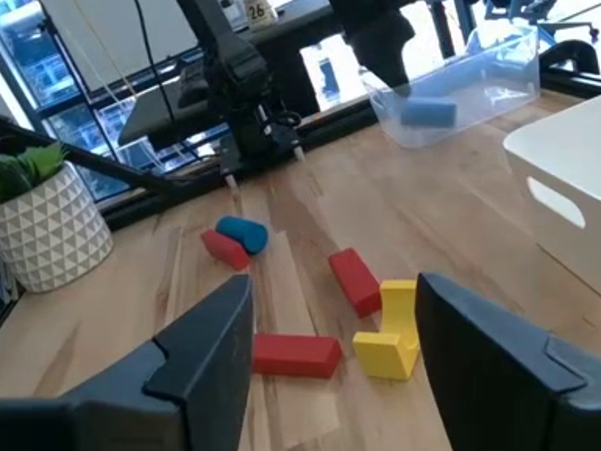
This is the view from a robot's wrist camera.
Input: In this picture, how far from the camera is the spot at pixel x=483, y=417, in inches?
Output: 3.1 in
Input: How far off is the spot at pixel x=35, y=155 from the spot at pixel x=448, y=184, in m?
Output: 0.498 m
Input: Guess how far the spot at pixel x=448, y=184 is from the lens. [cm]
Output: 50.2 cm
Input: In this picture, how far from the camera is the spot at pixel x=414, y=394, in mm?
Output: 299 mm
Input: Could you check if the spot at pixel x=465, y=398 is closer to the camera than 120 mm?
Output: yes
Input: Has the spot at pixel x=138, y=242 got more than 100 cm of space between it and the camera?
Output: no
